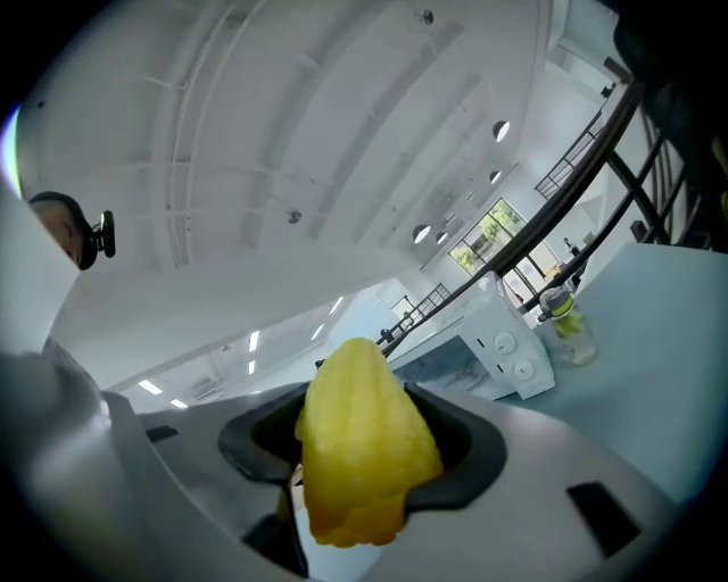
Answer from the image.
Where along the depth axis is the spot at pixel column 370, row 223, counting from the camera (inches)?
I'd estimate 170.3 in.
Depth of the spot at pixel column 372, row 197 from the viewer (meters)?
Somewhere near 3.754 m.
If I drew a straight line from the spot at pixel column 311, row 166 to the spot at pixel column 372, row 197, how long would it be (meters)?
I get 1.774 m.
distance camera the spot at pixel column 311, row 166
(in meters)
2.355 m from the camera.
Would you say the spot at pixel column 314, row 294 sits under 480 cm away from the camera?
Yes.
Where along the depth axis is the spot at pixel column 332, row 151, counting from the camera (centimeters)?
Estimated at 236.1 cm.
